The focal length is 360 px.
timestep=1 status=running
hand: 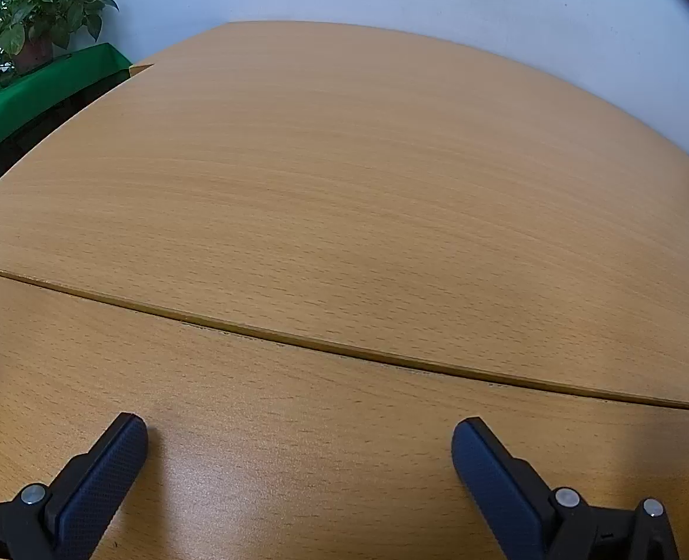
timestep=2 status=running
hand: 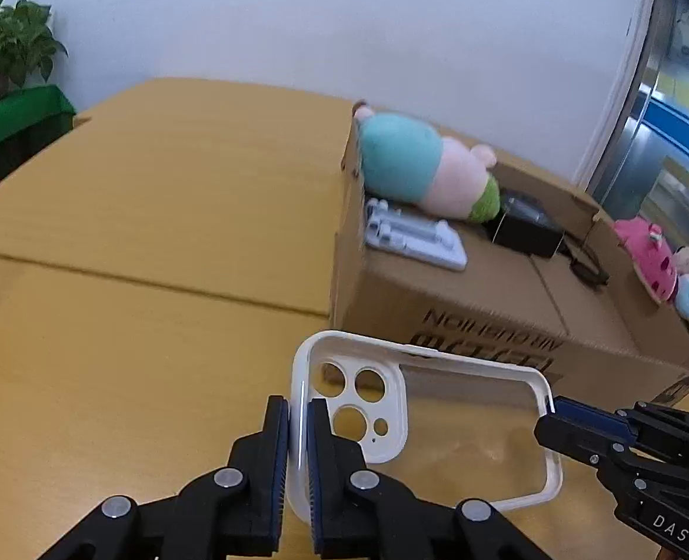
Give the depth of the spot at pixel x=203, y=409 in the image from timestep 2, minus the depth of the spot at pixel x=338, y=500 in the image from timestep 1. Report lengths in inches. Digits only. 3.8
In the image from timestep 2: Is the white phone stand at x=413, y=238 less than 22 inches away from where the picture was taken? Yep.
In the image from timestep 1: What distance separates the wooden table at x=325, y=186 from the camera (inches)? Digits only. 7.7
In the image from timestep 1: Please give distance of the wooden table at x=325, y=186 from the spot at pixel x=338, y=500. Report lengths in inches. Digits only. 6.1
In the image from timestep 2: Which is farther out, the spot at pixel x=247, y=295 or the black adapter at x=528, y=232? black adapter at x=528, y=232
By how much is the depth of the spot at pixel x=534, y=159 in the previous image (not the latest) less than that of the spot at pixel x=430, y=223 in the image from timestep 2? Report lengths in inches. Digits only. 3.9
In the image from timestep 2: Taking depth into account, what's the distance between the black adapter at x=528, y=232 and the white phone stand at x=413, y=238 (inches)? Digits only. 7.2
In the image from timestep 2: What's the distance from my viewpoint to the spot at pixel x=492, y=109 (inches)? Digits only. 35.0
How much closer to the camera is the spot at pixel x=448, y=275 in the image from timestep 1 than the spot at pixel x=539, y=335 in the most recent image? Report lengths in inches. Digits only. 1.2
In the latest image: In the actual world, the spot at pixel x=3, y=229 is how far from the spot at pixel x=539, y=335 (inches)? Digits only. 18.6
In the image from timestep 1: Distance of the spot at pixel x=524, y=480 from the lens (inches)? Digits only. 2.9
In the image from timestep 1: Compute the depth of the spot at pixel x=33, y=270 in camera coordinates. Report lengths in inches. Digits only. 5.4
